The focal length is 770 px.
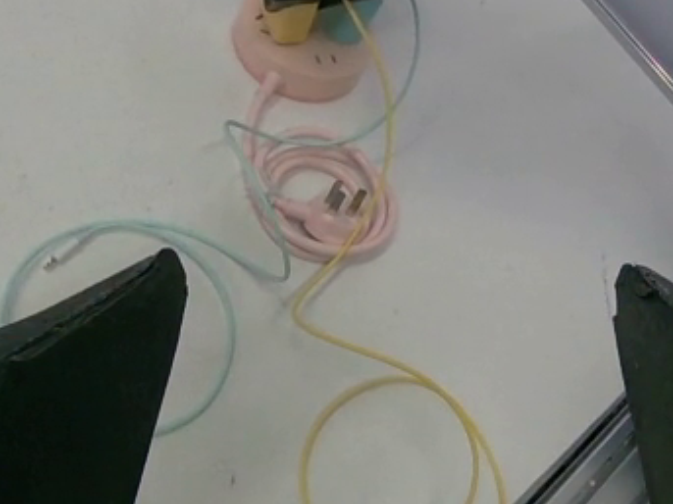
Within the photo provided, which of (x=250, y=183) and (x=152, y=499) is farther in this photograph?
(x=250, y=183)

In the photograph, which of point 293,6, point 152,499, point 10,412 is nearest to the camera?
point 10,412

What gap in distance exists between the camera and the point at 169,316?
5.83 inches

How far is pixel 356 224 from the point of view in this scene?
1.661 feet

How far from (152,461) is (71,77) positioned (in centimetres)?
24.5

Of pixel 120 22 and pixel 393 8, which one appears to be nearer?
pixel 120 22

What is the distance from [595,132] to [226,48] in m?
0.33

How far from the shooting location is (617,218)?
61.3cm

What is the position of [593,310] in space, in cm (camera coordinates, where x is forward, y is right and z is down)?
(56.0, 19.2, 4.4)

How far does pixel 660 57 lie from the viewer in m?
0.78

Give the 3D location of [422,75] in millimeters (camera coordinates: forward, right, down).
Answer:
(610, 70, -143)

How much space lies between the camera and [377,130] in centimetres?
56.6

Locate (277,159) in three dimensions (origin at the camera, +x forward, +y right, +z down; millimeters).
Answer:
(523, -39, -63)

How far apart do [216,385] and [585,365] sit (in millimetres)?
258

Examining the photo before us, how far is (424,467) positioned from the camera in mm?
463

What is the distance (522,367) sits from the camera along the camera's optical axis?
517 mm

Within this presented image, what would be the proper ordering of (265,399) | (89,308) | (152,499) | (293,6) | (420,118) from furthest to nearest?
(420,118)
(293,6)
(265,399)
(152,499)
(89,308)

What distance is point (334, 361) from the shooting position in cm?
47.4

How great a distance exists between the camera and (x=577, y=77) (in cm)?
67.9

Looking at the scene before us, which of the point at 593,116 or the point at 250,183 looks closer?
the point at 250,183

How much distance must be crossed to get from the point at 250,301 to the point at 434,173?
0.585 feet

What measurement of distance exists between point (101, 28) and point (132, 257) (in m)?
0.17

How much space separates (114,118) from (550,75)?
0.38 metres
